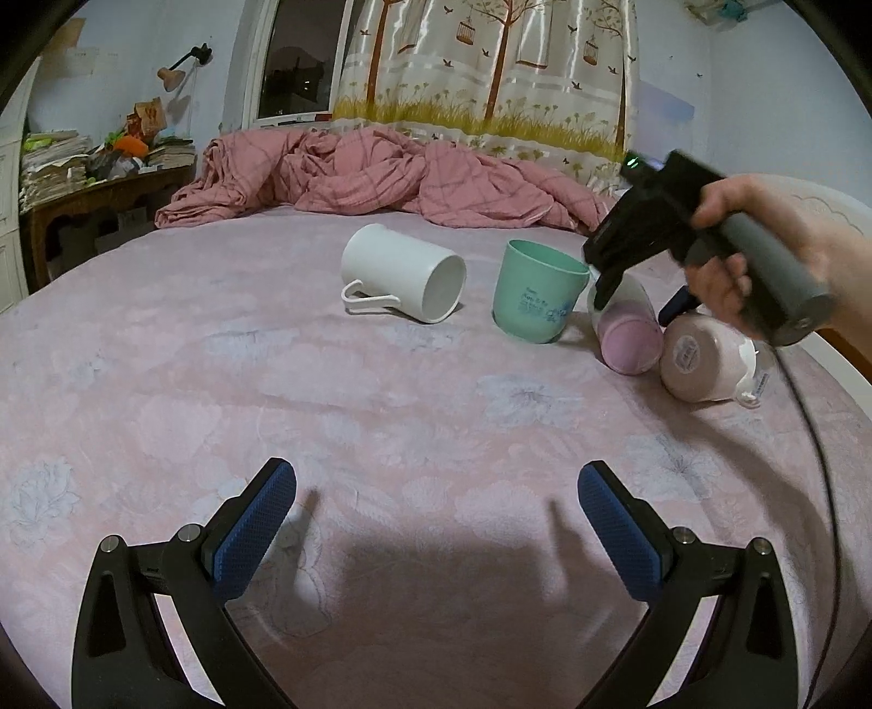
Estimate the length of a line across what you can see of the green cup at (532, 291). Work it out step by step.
Actual size ≈ 9.4 cm
Endpoints: (497, 279), (574, 307)
Size in the image = √((574 − 497)² + (307 − 279)²) = 82 px
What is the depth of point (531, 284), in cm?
34.5
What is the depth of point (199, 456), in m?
0.16
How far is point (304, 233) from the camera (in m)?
0.70
